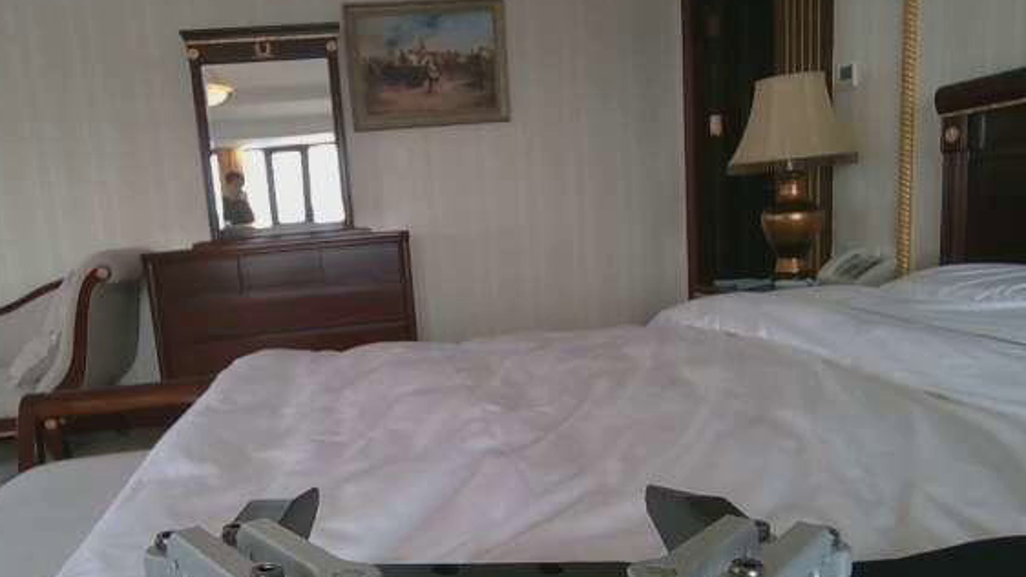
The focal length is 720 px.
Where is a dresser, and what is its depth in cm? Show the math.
Pixel: (229, 300)
Endpoints: (154, 316), (410, 279)
Span in the image = √((410 − 154)² + (316 − 279)²) = 259 px
Real span ≈ 113.7 cm
Depth = focal length × real span / span in the image = 720 × 113.7 / 259 = 316.1 cm
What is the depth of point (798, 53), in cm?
282.5
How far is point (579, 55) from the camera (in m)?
3.73
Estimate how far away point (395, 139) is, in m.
3.65
